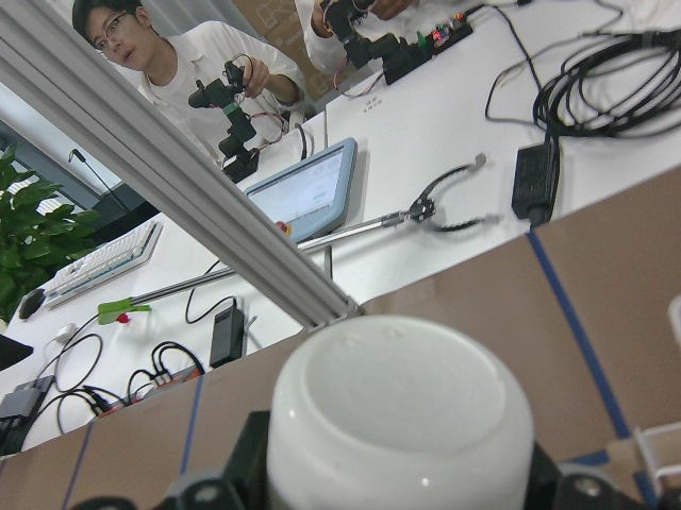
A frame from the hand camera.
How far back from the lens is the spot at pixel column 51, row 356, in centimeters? 119.8
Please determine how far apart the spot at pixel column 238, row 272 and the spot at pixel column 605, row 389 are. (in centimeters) 35.5
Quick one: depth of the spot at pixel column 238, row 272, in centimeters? 51.8
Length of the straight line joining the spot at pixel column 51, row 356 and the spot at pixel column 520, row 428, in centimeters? 133.8
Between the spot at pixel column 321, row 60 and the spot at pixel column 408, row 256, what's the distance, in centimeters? 87.4
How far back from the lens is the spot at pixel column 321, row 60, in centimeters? 138.7
